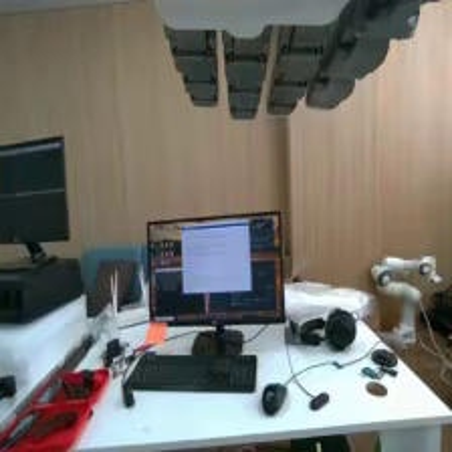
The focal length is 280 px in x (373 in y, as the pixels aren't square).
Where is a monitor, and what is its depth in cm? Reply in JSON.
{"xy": [216, 271], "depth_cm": 108.9}
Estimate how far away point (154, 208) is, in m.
2.848
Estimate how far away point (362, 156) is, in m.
2.607
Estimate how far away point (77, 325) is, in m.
1.291
